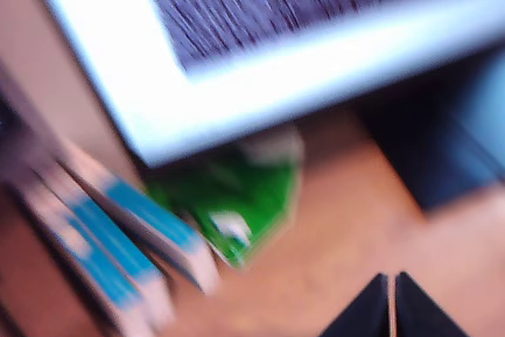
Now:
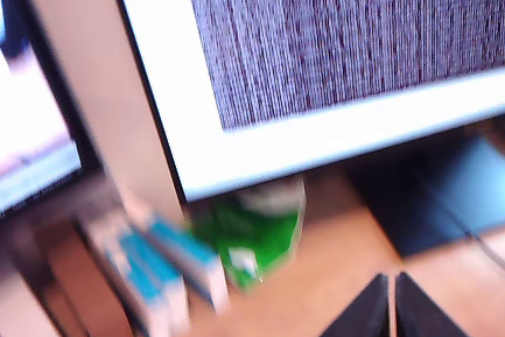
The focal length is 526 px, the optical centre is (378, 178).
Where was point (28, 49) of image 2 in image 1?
out of view
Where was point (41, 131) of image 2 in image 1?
out of view
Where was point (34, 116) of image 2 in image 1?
out of view
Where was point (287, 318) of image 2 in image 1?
[292, 298]
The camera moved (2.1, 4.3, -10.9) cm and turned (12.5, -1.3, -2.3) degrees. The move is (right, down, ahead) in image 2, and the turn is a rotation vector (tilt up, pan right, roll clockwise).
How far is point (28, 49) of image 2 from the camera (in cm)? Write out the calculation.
Same point in image 1: out of view, so can't triangulate
Depth ≈ 36.8 cm
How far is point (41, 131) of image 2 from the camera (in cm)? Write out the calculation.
Same point in image 1: out of view, so can't triangulate
Depth ≈ 38.8 cm
